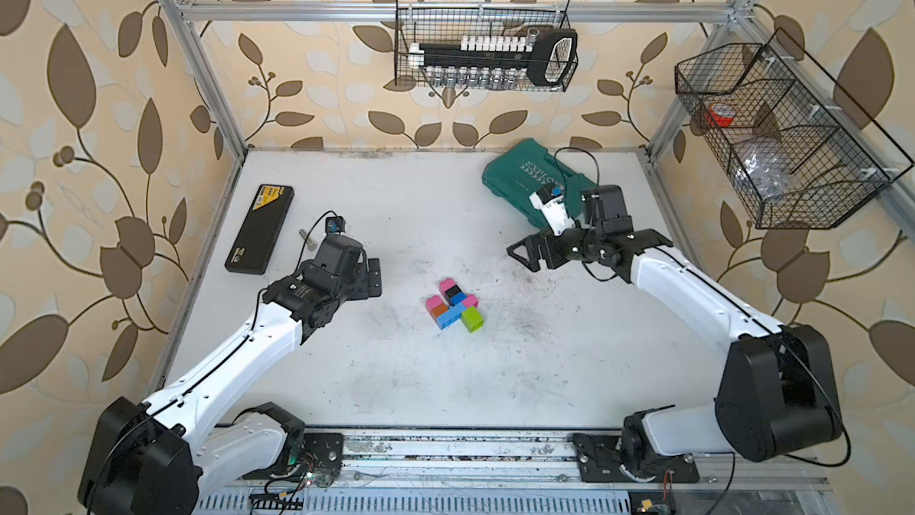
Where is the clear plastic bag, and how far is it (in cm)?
(761, 162), 73.1 cm
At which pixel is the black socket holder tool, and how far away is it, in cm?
(547, 57), 84.9 cm
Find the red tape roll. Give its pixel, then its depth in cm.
(721, 113), 81.6 cm
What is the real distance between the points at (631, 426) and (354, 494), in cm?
46.5
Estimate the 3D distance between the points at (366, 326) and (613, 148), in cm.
85.9
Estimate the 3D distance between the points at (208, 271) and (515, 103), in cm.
85.9
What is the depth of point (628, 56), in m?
1.043
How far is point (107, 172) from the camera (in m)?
0.760
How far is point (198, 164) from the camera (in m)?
1.059
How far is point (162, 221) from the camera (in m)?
0.924
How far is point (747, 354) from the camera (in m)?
0.429
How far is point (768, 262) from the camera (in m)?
0.881
